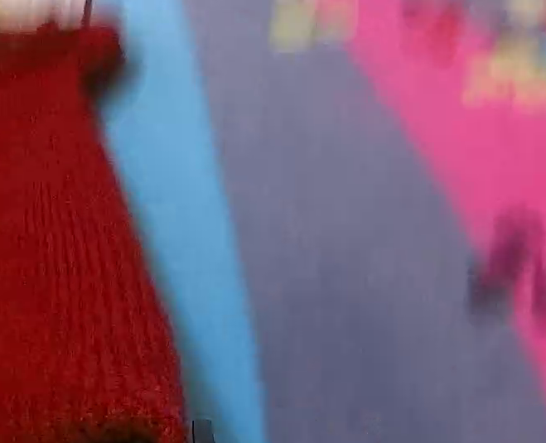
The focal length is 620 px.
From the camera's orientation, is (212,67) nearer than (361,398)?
No

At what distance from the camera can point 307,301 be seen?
0.288 meters

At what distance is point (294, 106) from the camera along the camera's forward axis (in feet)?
1.354

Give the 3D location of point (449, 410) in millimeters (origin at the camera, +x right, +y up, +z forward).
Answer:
(73, -73, 235)

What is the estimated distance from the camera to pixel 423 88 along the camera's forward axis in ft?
1.326

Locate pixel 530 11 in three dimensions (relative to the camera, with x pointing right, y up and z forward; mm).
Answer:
(218, 177, 468)

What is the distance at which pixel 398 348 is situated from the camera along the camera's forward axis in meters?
0.260

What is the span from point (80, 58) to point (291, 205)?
241 mm

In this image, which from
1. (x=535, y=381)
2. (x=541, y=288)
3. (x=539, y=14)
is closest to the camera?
(x=535, y=381)

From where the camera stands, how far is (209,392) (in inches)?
10.28

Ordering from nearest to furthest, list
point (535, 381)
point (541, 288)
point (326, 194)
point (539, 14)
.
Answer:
point (535, 381) → point (541, 288) → point (326, 194) → point (539, 14)

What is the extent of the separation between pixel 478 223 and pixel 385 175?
63 mm

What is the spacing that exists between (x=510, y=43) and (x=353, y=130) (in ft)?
0.532

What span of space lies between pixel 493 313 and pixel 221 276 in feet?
0.438

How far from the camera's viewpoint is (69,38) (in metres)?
0.484

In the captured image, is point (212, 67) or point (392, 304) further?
point (212, 67)

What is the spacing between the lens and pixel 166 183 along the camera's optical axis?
374 millimetres

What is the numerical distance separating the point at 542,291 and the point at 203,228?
180 mm

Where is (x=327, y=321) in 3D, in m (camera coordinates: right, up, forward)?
(0.025, -0.044, 0.277)

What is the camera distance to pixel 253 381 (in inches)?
10.30

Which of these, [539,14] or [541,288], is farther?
[539,14]

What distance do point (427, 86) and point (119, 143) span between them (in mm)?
214

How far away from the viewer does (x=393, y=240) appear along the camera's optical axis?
1.007 ft
